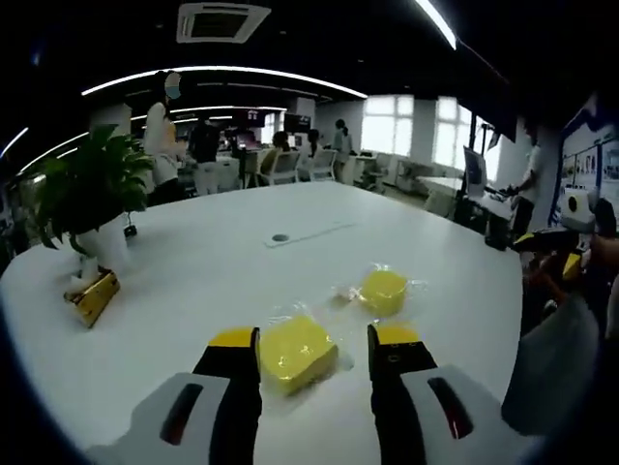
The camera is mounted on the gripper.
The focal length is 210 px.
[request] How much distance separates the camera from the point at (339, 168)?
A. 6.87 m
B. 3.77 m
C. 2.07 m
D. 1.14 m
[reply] B
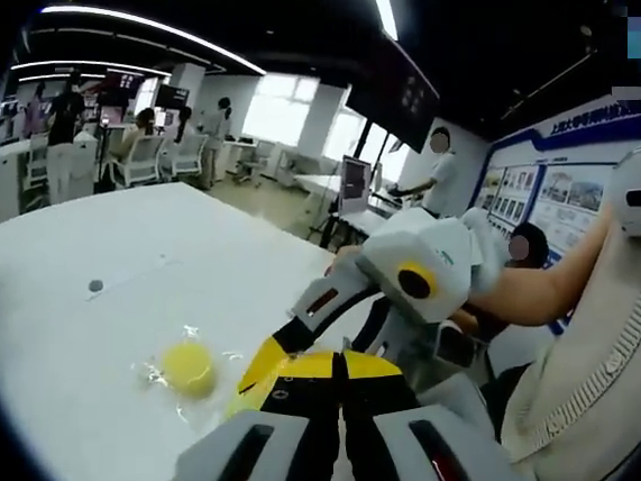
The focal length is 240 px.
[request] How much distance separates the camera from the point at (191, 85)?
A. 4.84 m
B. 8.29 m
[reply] A
